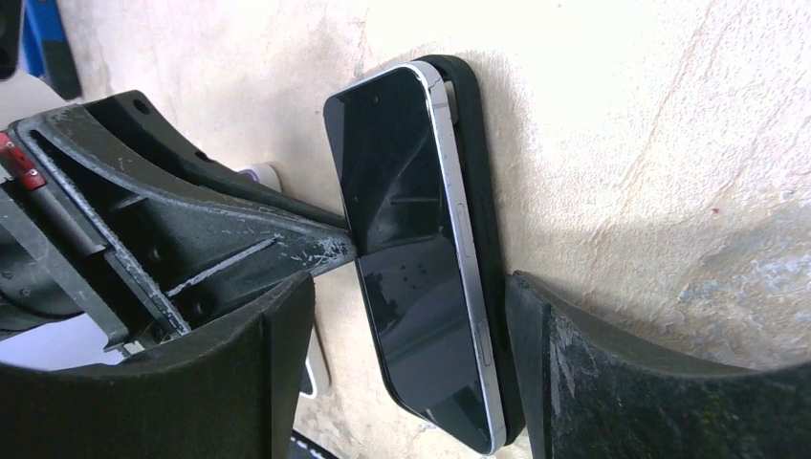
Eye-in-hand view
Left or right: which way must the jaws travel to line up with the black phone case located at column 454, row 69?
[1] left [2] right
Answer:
2
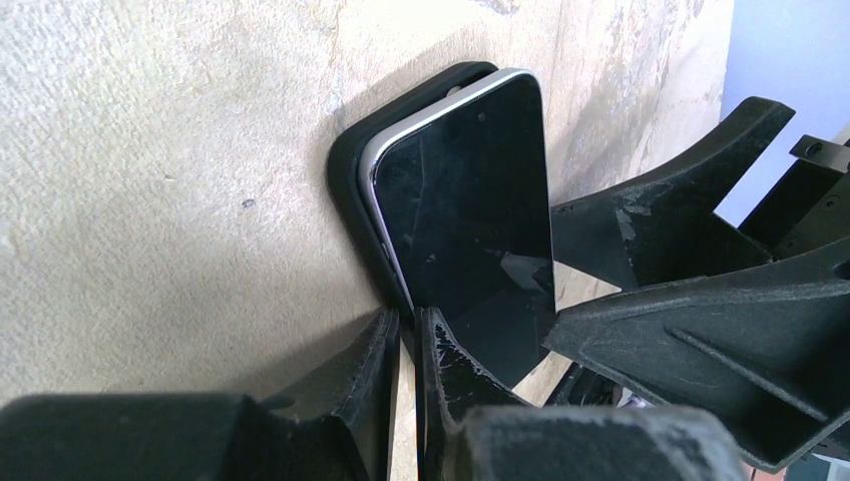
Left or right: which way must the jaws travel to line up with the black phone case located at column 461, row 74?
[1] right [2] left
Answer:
1
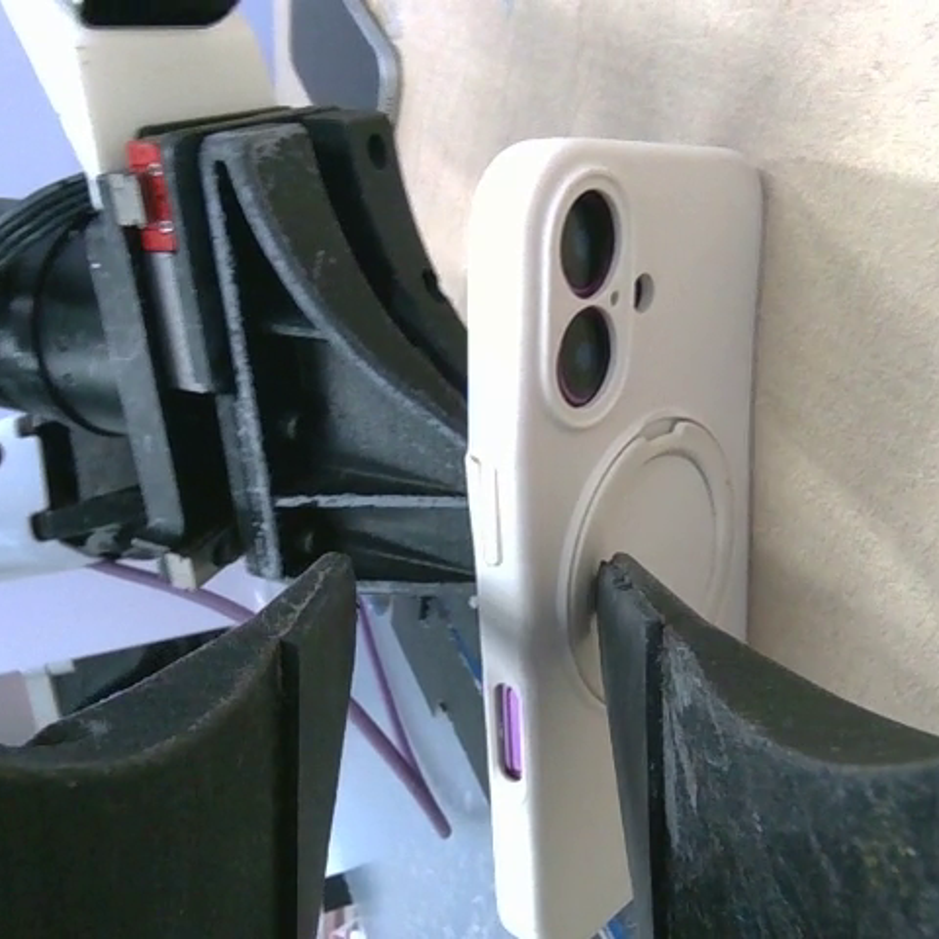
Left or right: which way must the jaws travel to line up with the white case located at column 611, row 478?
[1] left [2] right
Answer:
2
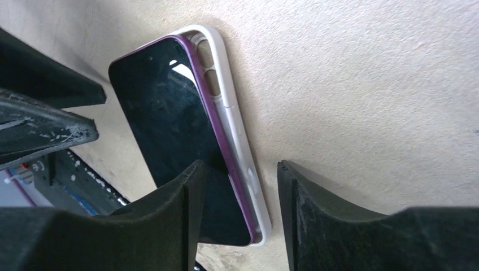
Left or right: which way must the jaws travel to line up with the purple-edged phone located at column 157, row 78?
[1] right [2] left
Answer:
2
